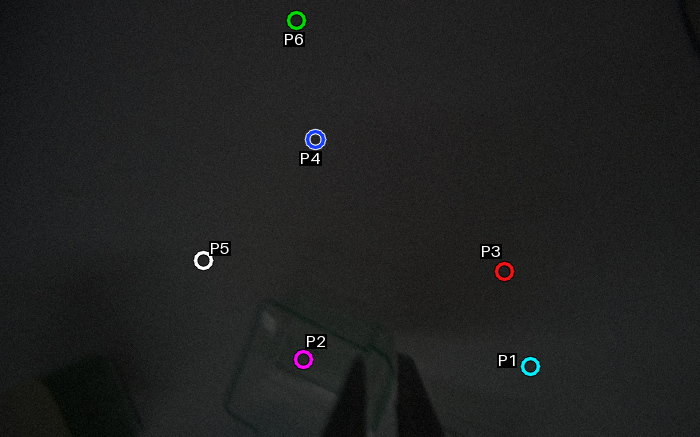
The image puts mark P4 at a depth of 0.13 m.
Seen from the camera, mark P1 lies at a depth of 0.12 m.
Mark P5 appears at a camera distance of 0.14 m.
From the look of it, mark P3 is 0.12 m from the camera.
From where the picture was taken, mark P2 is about 0.13 m away.
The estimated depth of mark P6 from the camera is 0.13 m.
